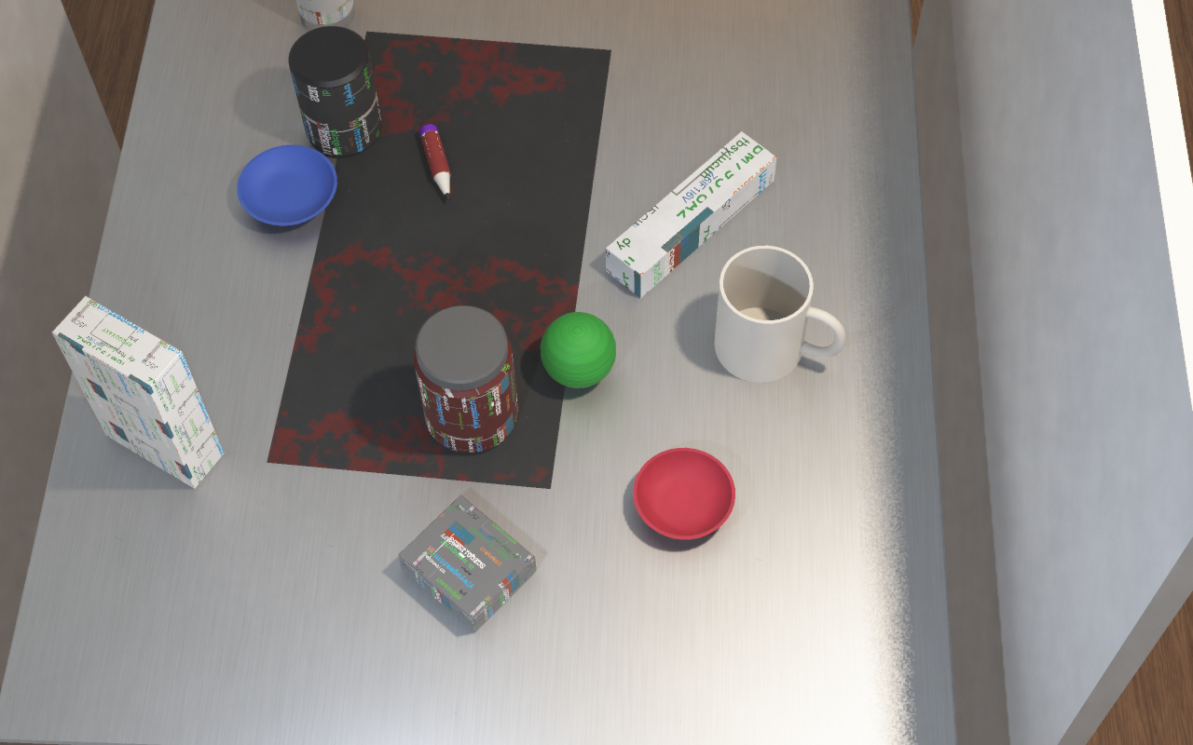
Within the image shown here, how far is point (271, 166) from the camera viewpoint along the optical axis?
5.520 feet

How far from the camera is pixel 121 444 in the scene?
5.055 ft

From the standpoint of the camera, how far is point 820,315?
149.9cm

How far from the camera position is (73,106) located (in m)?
2.163

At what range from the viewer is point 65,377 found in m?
2.165

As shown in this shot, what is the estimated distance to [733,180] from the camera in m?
1.631

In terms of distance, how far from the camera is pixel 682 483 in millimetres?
1511

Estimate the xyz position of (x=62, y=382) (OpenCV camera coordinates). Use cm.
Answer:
(-65.1, 1.2, 215.5)

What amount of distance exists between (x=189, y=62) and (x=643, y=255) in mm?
521

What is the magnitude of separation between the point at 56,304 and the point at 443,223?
69.0cm

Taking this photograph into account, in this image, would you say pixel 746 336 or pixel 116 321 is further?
pixel 746 336

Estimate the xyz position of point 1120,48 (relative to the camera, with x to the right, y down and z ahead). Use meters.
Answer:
(0.344, -0.213, 1.160)

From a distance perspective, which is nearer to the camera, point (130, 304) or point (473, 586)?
point (473, 586)

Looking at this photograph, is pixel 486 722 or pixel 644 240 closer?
pixel 486 722

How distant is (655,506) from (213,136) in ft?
1.916

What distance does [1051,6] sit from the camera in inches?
53.92

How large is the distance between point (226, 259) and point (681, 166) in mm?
437
